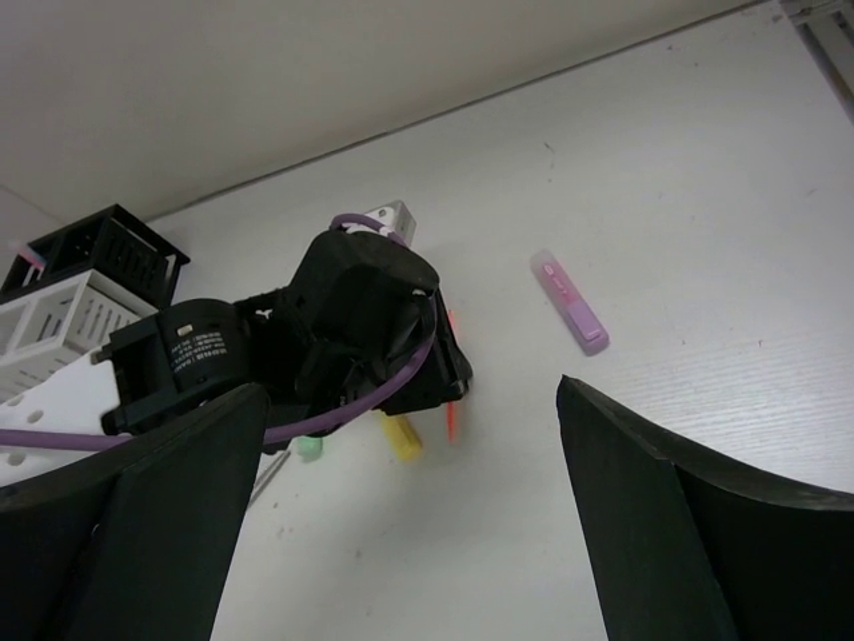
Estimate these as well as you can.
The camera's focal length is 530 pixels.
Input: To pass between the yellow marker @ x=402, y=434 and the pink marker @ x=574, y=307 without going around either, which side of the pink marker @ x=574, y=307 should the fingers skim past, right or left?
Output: left
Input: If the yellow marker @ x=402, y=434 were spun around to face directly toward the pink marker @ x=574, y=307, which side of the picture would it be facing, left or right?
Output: right
